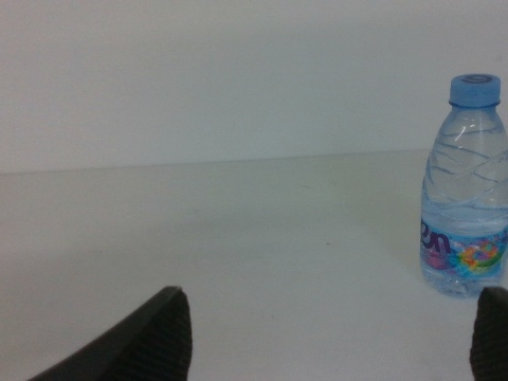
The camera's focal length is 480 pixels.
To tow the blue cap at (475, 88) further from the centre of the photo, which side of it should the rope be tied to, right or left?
right

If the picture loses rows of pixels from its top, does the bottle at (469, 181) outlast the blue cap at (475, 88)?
yes

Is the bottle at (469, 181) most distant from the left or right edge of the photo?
left

